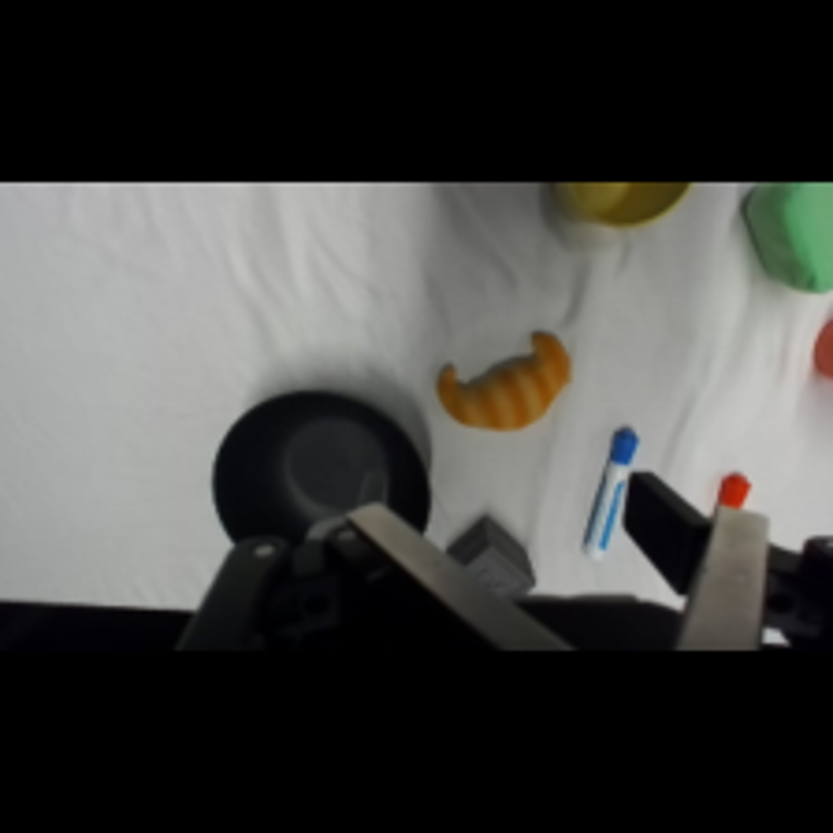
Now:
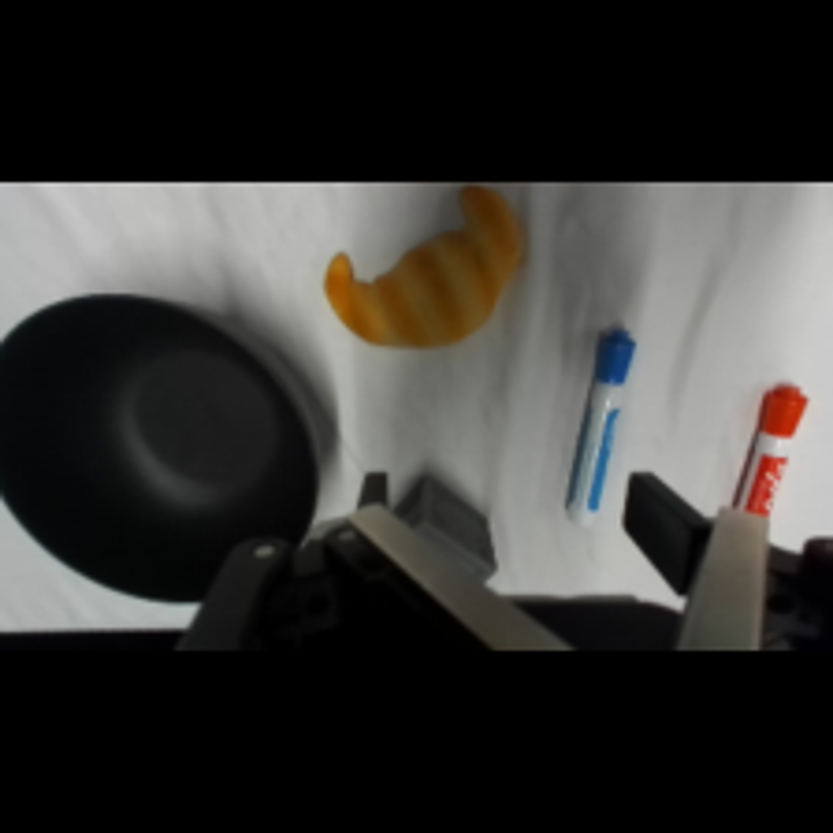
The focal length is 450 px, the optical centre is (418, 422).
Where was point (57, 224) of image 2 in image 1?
[265, 331]
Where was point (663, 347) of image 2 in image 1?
[656, 442]
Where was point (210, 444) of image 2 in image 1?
[335, 481]
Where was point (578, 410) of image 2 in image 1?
[596, 479]
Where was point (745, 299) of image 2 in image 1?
[711, 416]
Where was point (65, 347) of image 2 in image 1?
[268, 414]
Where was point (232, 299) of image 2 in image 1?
[372, 389]
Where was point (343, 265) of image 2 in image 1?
[450, 371]
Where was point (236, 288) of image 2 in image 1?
[375, 382]
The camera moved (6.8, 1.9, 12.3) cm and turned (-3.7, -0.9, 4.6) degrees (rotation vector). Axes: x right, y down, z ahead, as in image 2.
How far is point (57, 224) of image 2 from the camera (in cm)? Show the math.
In image 1: (265, 331)
Lens distortion: small
With the camera's turn undone = (265, 331) rotated by (3.7, 0.9, -4.6) degrees = (263, 313)
Disparity in x = 263 − 57 = 206 px
Pixels from centre = 263 − 418 = -155 px
Depth = (focal length × move right − pixels from centre × move ahead) ÷ disparity = (450 × 6.8 − (-155) × 12.3) ÷ 206 = (3060 − (-1906.5)) ÷ 206 = 4966.5 ÷ 206 = 24.1 cm
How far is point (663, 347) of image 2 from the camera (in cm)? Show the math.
In image 1: (656, 442)
Lens distortion: small
With the camera's turn undone = (656, 442) rotated by (3.7, 0.9, -4.6) degrees = (665, 393)
Disparity in y = 393 − 347 = 46 px
Pixels from centre = 393 − 422 = -29 px
Depth = (focal length × move down − pixels from centre × move ahead) ÷ disparity = (450 × 1.9 − (-29) × 12.3) ÷ 46 = (855 − (-356.7)) ÷ 46 = 1211.7 ÷ 46 = 26.3 cm
